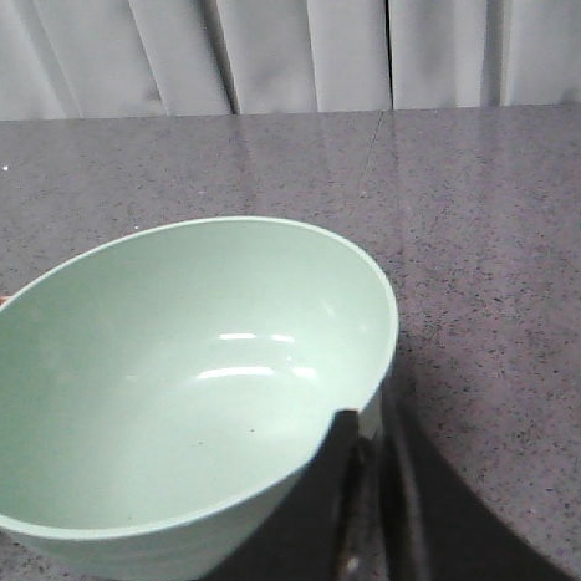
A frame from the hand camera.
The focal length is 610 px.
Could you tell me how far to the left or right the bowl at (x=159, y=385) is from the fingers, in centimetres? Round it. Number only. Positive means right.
-12
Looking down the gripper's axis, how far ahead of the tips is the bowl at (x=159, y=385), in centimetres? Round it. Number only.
21
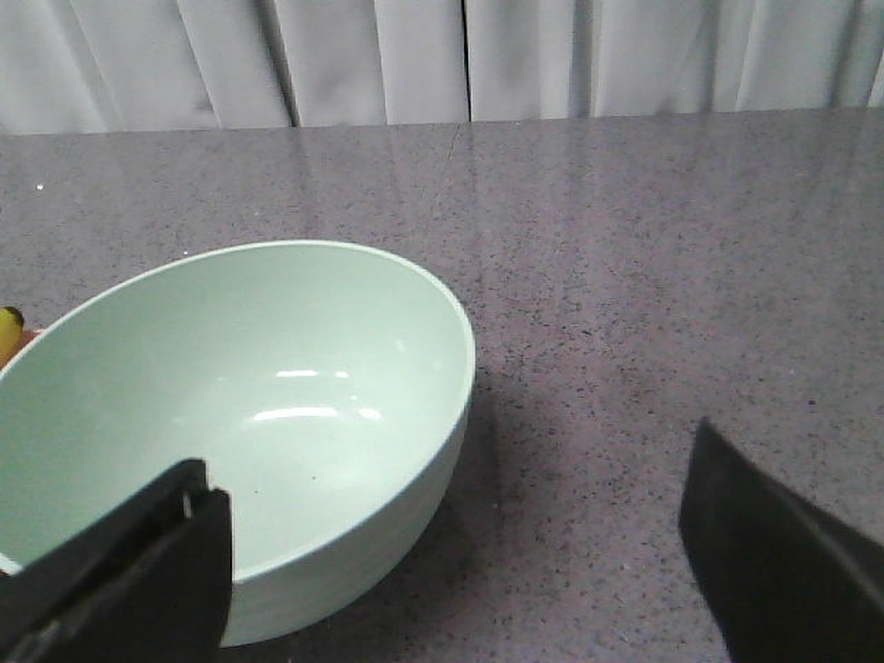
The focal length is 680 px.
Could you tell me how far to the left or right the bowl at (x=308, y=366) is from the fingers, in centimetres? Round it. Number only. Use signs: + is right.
-8
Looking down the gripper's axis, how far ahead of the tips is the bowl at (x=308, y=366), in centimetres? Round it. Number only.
24
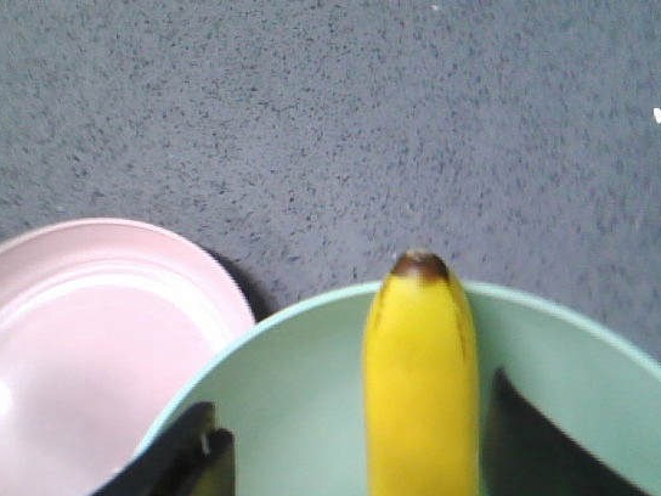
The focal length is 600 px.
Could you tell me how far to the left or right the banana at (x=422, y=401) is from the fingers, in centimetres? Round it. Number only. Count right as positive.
+2
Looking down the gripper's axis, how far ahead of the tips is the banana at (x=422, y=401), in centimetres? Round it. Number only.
6
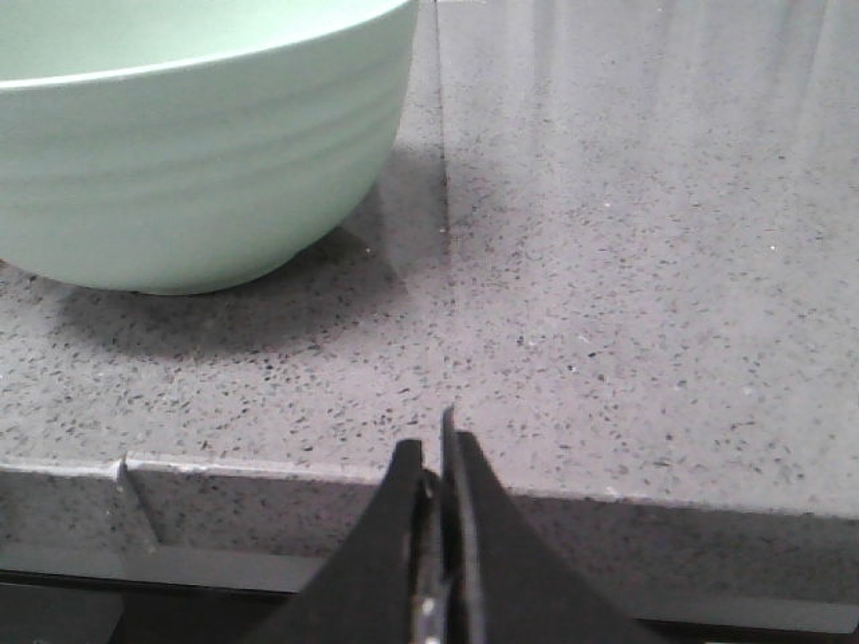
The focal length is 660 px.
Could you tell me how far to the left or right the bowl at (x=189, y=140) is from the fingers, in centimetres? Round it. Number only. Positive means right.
-7
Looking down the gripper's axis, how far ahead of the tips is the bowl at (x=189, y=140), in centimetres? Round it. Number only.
8
